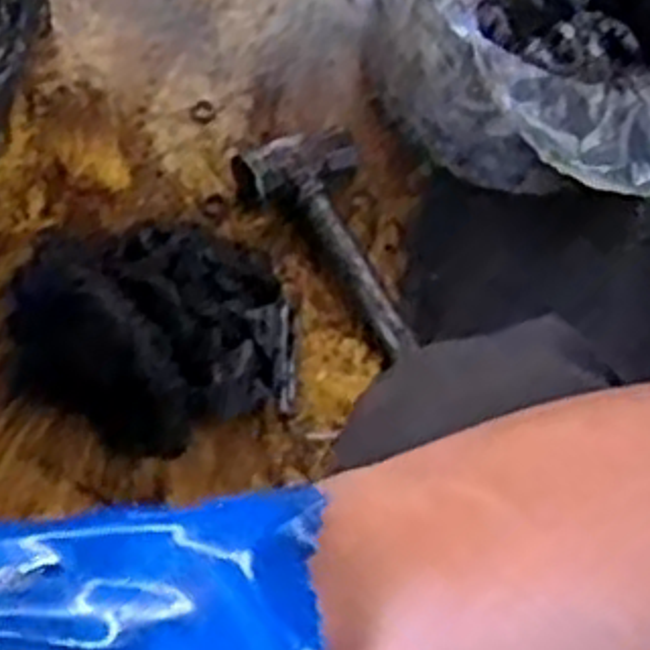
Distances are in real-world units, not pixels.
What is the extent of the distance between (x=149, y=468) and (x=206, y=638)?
2.001 feet

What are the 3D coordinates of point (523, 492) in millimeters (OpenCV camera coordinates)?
(55, 46, 335)

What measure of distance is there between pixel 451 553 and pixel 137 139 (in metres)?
0.739

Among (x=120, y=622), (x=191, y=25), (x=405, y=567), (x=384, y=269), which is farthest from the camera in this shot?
(x=191, y=25)

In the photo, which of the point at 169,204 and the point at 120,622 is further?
the point at 169,204

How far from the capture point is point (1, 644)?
0.279m

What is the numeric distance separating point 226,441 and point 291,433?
0.053 m

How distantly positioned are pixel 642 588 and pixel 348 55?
2.709 feet

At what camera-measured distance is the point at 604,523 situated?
0.330 meters

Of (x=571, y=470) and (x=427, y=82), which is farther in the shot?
(x=427, y=82)

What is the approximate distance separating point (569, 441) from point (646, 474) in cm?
2.3

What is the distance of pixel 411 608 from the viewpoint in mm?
321

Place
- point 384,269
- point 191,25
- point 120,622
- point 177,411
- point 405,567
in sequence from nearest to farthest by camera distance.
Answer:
point 120,622 < point 405,567 < point 177,411 < point 384,269 < point 191,25

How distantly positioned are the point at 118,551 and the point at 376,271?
2.170 feet

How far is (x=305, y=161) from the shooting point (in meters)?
0.955

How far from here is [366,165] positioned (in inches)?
38.71

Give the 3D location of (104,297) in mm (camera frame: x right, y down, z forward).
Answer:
(-156, -19, 843)

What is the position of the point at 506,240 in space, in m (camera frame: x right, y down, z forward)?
(0.154, -0.071, 1.013)

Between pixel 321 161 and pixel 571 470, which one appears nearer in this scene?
pixel 571 470

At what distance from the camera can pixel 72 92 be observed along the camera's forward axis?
101.7 cm

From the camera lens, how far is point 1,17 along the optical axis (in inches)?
36.60

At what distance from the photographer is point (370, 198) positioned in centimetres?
98.8

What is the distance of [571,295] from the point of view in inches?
40.29
